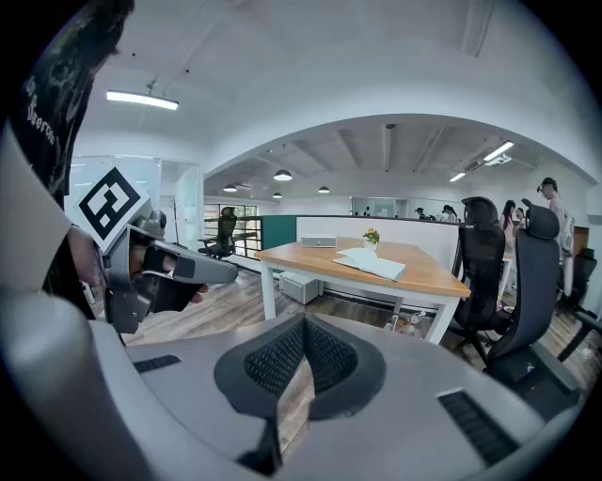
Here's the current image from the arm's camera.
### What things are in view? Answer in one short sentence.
There is a wooden-topped table with an open book, a small vase of flowers and a grey box on it, along with black office chairs, ceiling lights, a black-and-white marker and several people.

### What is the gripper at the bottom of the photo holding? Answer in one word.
Nothing

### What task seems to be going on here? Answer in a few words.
Approaching an office desk

### Could you check if point x=388, y=134 is closer to the camera than 6.1 m? Return a boolean.
True

